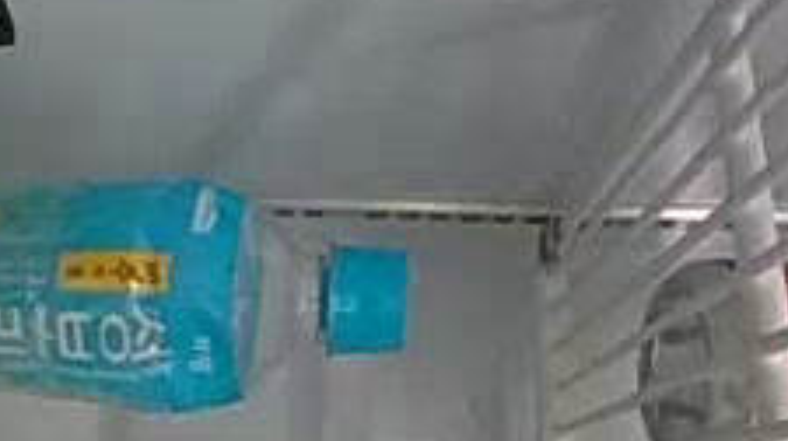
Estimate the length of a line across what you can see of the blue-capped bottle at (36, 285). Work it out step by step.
True span: about 5.6 cm
Opposite edges: (34, 395), (38, 188)
Span in the image = sqrt((38 - 34)^2 + (395 - 188)^2) = 207 px
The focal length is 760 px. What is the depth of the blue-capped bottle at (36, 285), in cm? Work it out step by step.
Distance = focal length * true span / span in the image = 760 * 5.6 / 207 = 20.6 cm
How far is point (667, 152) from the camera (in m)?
0.28
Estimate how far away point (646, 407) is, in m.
0.22
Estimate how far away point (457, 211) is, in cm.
33.9
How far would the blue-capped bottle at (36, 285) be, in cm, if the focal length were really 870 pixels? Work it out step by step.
Distance = focal length * true span / span in the image = 870 * 5.6 / 207 = 23.5 cm
